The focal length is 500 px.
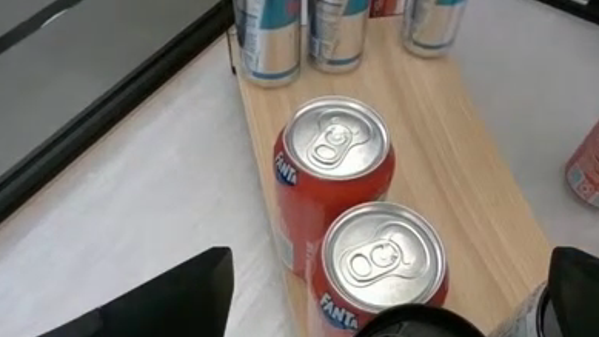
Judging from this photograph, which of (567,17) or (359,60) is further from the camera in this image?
(567,17)

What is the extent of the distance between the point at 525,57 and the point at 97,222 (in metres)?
0.461

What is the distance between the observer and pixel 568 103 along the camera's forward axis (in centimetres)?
49.5

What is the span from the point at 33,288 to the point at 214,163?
0.166 m

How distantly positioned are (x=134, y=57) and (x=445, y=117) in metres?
1.579

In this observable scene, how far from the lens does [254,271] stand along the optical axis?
0.386 meters

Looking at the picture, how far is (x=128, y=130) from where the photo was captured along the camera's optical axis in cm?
46.5

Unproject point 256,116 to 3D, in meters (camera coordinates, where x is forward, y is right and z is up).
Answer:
(0.421, -0.035, 0.043)

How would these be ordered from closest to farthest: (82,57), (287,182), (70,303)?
(287,182) → (70,303) → (82,57)

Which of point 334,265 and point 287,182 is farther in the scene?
point 287,182

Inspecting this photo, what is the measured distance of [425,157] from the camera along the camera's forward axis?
0.401 meters

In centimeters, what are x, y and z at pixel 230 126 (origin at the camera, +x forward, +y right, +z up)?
(47.0, -6.3, 3.8)

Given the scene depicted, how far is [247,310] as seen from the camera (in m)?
0.367

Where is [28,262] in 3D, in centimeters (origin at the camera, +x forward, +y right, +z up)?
(38.9, -20.2, -7.1)

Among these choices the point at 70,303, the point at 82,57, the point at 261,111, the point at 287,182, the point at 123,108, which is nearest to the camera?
the point at 287,182

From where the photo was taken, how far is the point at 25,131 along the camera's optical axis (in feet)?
5.317

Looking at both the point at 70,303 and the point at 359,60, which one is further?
the point at 359,60

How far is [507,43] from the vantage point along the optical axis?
0.548 metres

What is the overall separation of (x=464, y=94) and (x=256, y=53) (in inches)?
7.44

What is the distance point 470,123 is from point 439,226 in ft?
0.370

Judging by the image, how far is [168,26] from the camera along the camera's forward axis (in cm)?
191.2

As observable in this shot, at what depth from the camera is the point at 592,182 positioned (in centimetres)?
40.3

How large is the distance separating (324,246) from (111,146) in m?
0.299
